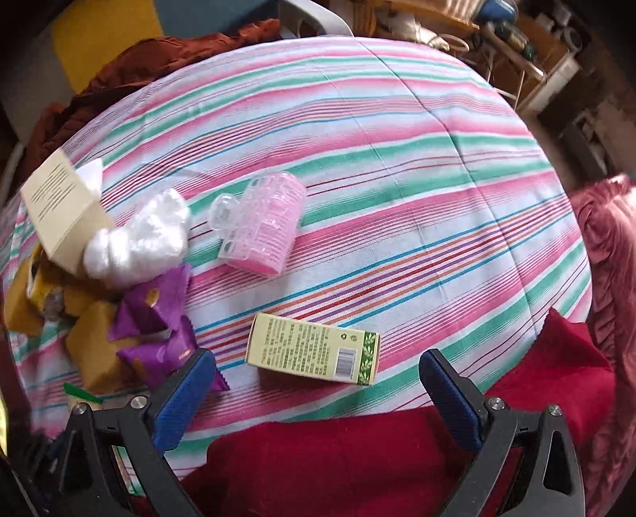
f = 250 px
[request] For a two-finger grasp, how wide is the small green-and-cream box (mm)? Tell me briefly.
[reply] Just about 30mm.
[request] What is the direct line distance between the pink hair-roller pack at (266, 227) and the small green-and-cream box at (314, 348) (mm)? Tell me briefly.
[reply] approx 76mm
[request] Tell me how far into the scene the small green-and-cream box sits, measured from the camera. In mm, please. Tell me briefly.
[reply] I'd say 129mm.
